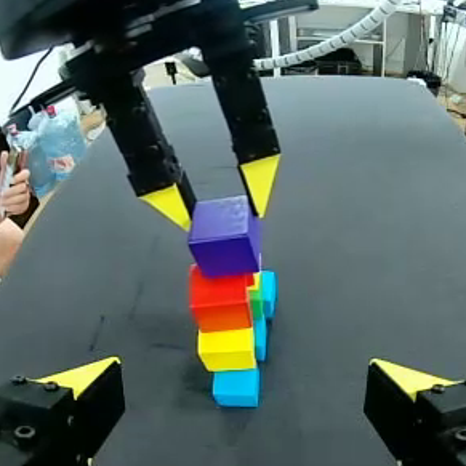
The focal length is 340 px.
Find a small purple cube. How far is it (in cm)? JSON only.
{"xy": [224, 236], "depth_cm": 16.1}
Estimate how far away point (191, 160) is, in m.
0.489
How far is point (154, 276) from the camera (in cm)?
34.3
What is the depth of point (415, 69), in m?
2.384
